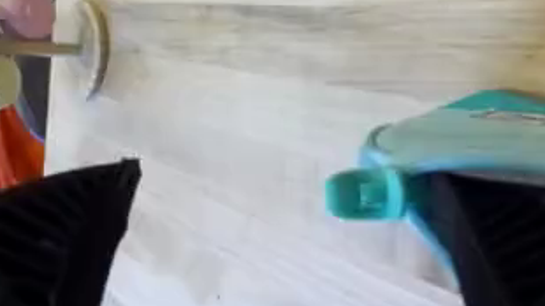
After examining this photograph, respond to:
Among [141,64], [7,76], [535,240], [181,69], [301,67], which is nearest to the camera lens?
[535,240]

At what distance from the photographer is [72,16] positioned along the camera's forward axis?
2.195 ft

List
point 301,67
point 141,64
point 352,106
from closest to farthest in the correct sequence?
point 352,106 → point 301,67 → point 141,64

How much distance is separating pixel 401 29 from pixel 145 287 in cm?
34.1

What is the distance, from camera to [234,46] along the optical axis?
0.454 metres

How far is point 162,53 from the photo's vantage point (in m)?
0.534

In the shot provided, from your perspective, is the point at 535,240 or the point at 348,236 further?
the point at 348,236

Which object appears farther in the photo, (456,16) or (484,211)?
(456,16)

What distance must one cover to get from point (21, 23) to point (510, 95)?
1.583 feet

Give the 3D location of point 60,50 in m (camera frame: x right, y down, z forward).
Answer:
(-0.213, -0.104, 0.645)

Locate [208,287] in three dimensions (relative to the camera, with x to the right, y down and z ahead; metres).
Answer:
(-0.048, 0.100, 0.486)

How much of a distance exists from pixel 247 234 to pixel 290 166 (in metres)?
0.068

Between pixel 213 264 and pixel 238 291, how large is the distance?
0.034 m

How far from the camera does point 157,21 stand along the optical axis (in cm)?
54.2

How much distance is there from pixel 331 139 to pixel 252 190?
8.4 centimetres

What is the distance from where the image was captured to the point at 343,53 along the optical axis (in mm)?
370

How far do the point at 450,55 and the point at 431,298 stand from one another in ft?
0.398

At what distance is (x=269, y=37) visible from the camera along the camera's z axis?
0.423 m

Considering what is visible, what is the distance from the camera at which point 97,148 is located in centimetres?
63.7

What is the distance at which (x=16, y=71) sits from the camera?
617 millimetres

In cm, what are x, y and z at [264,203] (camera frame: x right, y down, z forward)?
(-0.5, 3.3, 43.0)

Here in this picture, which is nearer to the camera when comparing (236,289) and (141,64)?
(236,289)

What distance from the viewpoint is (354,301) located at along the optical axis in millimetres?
368
